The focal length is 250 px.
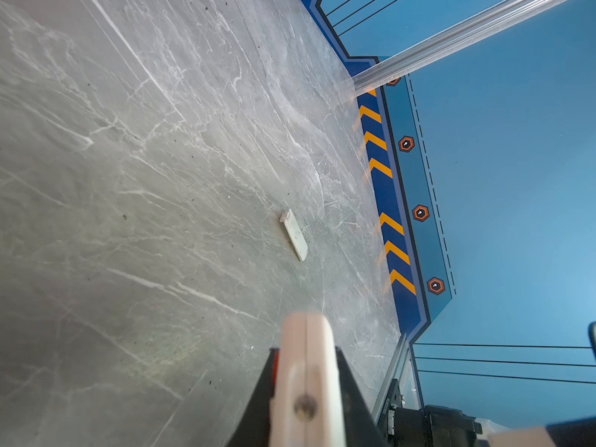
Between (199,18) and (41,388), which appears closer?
(41,388)

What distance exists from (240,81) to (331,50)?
44.3 cm

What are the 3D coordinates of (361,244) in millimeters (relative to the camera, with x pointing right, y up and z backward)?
(133, -42, -523)

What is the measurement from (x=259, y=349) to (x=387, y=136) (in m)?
0.713

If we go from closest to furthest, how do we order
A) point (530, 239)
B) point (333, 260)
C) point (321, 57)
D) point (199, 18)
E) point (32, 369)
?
point (32, 369) → point (199, 18) → point (333, 260) → point (321, 57) → point (530, 239)

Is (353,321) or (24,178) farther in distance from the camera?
(353,321)

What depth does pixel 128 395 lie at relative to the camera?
13.7 cm

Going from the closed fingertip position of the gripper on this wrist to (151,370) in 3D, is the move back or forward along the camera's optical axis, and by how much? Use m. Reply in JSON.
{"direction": "forward", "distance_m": 0.053}

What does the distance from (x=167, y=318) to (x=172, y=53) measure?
185 millimetres

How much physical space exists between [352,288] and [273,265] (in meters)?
0.225

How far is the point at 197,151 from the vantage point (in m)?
0.202

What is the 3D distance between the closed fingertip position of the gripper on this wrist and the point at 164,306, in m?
0.108

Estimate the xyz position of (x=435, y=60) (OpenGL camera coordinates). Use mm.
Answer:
(388, 428, -684)

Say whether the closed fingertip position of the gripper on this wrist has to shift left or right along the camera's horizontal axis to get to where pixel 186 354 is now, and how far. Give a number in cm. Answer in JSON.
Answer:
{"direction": "left", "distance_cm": 7.5}

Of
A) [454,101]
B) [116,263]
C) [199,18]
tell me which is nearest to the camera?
[116,263]

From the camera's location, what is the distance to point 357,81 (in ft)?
2.514

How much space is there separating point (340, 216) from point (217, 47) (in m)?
0.297

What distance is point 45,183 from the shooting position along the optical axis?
0.403 feet

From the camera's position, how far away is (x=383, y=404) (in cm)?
46.7

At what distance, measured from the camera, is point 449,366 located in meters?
0.688

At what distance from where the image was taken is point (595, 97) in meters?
0.531

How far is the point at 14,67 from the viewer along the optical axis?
12.0 cm

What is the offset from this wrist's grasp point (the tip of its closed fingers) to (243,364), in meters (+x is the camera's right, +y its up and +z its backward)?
(-0.046, -0.057, -0.110)

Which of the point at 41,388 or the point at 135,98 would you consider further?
the point at 135,98

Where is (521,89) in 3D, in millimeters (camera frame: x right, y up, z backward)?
(554, 310, -595)

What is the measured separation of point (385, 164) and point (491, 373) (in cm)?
59.7

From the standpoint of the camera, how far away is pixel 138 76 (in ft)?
0.561
